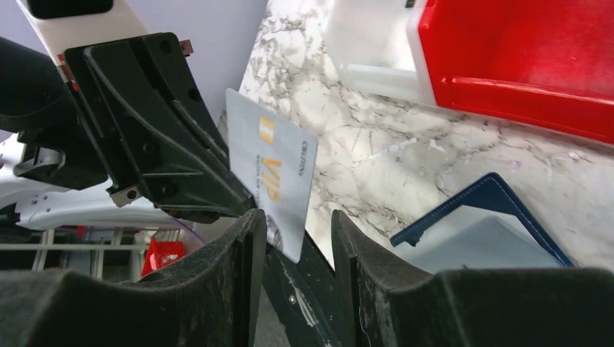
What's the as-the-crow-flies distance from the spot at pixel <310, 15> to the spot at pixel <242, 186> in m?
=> 0.385
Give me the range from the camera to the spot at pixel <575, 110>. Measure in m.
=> 0.160
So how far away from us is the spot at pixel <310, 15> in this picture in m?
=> 0.466
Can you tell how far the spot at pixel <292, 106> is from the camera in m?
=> 0.476
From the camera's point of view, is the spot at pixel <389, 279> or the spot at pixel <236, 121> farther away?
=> spot at pixel <236, 121>
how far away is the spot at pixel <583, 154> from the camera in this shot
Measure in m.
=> 0.188
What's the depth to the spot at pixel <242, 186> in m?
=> 0.171
